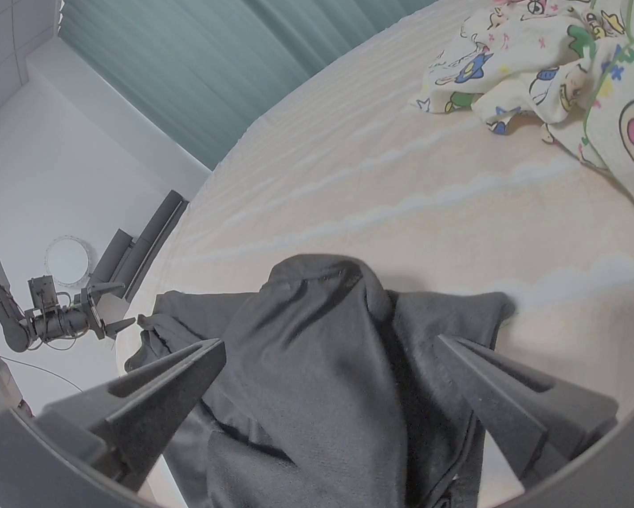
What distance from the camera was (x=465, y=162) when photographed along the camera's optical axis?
0.474 feet

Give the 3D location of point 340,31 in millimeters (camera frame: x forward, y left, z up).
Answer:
(937, -126, 1241)

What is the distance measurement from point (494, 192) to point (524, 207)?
0.076 feet

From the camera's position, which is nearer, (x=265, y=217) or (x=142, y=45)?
(x=265, y=217)

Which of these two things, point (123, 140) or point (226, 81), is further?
point (123, 140)

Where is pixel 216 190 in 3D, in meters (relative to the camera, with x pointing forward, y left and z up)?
(0.755, 0.358, 0.216)

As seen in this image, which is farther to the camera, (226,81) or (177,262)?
(226,81)

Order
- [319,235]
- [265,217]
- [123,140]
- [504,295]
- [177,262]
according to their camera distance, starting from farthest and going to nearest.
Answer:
[123,140] > [177,262] > [265,217] > [319,235] > [504,295]

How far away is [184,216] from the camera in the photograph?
97.6cm

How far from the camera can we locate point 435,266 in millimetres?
128

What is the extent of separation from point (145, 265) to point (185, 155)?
122.7cm

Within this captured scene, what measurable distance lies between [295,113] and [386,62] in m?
0.331

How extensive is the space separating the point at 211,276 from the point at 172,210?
2.201m

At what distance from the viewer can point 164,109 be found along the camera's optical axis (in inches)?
66.60

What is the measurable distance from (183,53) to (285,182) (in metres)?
1.880

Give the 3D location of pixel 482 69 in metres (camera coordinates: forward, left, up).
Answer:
(0.113, -0.123, 0.132)

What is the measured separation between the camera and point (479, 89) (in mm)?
127

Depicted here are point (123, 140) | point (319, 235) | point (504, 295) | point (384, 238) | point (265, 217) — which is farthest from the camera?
point (123, 140)

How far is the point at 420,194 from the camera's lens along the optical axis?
16.1 cm

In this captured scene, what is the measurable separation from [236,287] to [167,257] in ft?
1.985

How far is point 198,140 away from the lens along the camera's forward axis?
1.998 metres

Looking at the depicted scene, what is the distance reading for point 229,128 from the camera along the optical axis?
1.828m

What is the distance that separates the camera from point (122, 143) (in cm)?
169.6
